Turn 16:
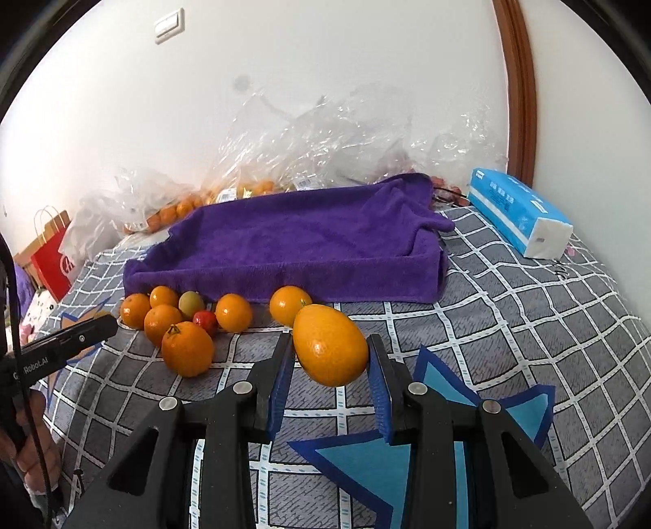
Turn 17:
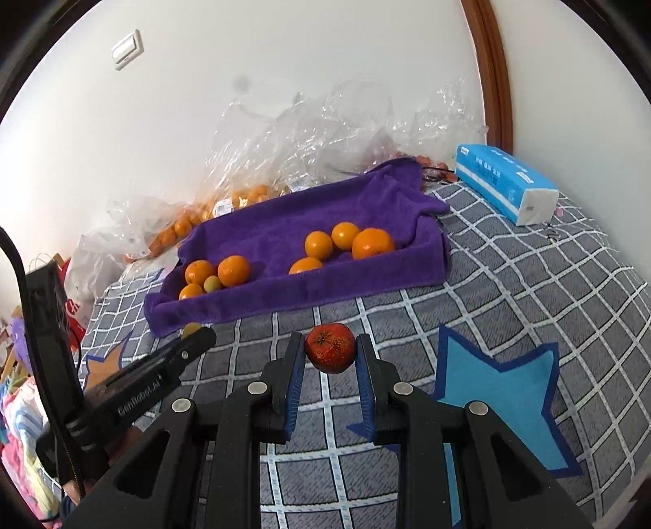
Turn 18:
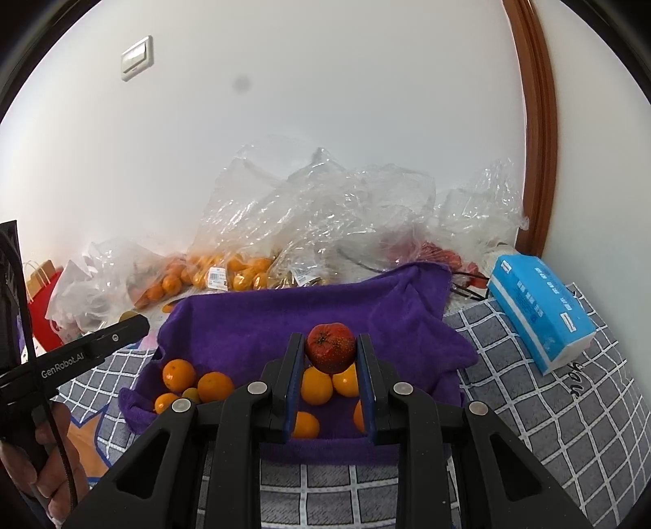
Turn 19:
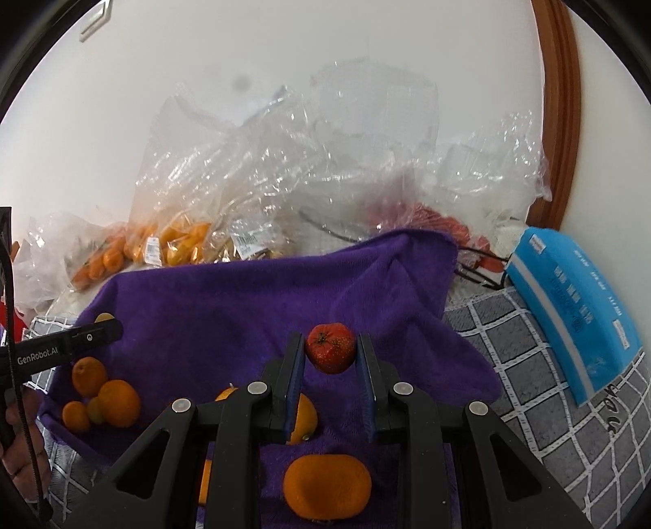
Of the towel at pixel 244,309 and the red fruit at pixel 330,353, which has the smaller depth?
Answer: The red fruit.
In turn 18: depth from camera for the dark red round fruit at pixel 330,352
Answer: 10.7 centimetres.
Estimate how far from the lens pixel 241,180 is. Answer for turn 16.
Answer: 44.1 centimetres.
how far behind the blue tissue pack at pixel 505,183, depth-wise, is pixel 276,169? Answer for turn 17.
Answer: 19.6 centimetres.
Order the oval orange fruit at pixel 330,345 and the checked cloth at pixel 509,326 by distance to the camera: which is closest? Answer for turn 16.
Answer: The oval orange fruit.
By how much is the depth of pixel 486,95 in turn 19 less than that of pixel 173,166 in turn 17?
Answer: 21.4 centimetres.
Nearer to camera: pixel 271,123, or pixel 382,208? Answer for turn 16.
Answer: Pixel 382,208.
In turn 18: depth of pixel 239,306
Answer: 33.6 centimetres.
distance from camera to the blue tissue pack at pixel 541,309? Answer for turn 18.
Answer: 19.6 centimetres.
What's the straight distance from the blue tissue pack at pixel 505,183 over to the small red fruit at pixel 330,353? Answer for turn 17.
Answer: 29.7 centimetres.
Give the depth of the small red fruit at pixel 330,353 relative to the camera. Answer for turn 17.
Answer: 10.3 centimetres.
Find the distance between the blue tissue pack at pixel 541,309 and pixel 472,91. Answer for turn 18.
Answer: 39.5 centimetres.
